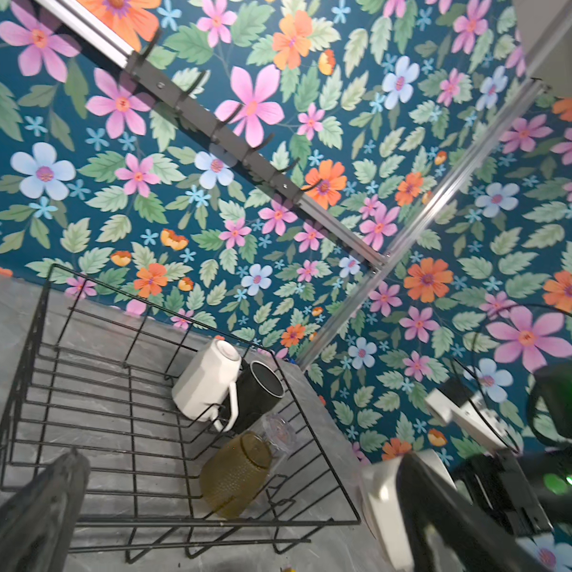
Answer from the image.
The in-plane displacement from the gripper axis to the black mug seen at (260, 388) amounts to 3.8 cm to the right and 28.6 cm down.
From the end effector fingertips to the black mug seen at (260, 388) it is 45.0 cm.
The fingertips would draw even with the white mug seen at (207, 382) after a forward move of 32.3 cm.
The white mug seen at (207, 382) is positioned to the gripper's left.
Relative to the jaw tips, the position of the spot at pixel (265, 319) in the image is higher.
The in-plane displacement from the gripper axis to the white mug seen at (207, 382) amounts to 4.8 cm to the left and 25.5 cm down.
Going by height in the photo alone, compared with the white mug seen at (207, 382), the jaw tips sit lower.
